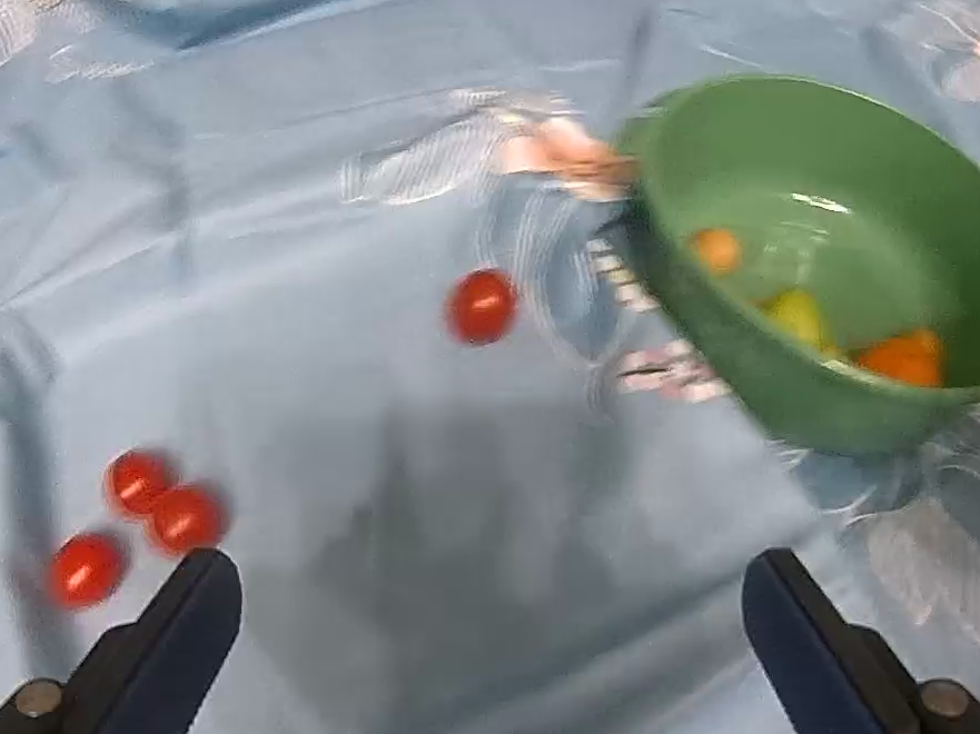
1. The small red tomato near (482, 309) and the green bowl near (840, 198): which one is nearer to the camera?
The small red tomato, it seems.
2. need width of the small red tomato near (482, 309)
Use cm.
Probably around 2.8 cm.
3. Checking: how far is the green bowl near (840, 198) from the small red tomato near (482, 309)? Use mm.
Around 227 mm, point to point.
